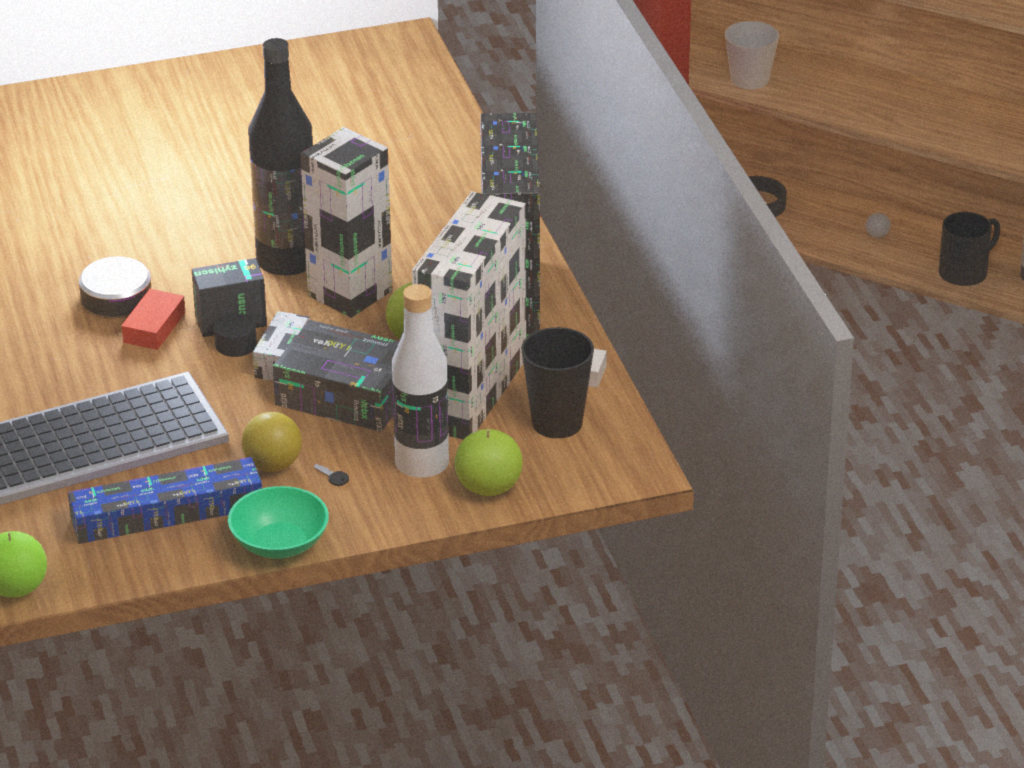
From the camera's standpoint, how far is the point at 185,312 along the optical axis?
12.992ft

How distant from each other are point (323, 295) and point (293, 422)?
0.303 metres

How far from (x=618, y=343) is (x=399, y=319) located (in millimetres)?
665

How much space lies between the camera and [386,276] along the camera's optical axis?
13.027 feet

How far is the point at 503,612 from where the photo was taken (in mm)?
4615

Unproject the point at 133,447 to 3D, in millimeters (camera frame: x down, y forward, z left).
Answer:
(71, 3725, 423)

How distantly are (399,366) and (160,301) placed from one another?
431mm

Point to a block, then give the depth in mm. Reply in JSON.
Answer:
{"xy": [153, 319], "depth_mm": 3907}

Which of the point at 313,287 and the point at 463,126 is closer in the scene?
the point at 313,287

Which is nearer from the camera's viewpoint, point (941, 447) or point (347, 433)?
point (347, 433)

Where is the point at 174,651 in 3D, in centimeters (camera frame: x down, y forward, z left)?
(36.5, 455.3, 46.1)

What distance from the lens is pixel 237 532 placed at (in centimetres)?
360.0

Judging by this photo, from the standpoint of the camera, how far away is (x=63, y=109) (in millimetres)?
4324

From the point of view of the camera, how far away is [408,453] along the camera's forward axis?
369.0cm

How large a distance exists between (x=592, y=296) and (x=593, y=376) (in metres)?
0.738

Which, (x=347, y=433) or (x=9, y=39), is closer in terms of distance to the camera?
(x=347, y=433)

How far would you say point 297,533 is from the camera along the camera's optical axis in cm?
362.2

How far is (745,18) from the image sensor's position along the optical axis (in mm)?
5328
